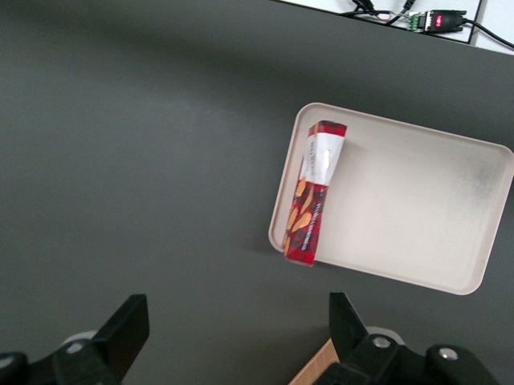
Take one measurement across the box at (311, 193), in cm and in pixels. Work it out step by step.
True span ≈ 20.7 cm
Edges: (295, 261), (329, 121)
Apparent span = √((329 - 295)² + (261 - 121)²) = 144 px
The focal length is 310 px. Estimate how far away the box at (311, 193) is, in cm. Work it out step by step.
Depth = focal length · true span / apparent span = 310 · 20.7 / 144 = 44.6 cm
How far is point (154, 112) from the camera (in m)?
0.553
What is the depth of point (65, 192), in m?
0.574
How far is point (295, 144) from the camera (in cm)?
54.0
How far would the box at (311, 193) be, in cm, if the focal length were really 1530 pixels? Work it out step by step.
Depth = focal length · true span / apparent span = 1530 · 20.7 / 144 = 219.9 cm
